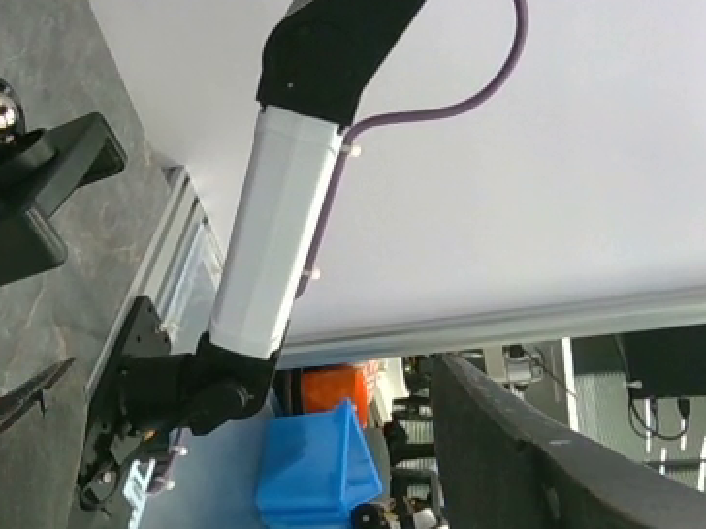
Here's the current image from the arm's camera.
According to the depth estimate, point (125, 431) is 607 millimetres from the camera.
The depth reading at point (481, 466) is 113 millimetres.
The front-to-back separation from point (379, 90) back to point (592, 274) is 145 millimetres.
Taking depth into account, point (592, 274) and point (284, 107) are 570 millimetres apart.
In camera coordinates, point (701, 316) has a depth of 926 millimetres.
